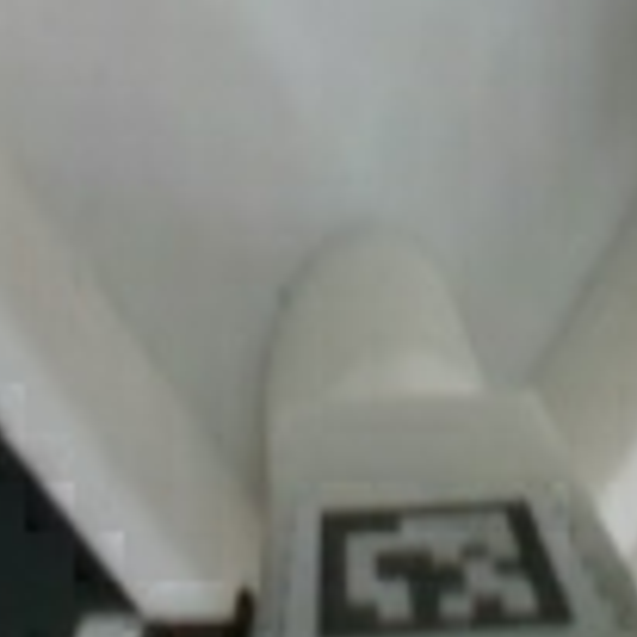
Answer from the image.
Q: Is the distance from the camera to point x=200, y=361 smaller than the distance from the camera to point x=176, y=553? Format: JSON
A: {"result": false}
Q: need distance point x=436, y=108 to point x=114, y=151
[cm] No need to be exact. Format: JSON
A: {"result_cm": 5}
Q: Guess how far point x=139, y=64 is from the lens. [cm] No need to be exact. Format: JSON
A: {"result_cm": 14}
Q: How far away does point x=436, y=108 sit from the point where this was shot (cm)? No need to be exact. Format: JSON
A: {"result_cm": 15}
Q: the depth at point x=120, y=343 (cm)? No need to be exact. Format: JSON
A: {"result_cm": 15}
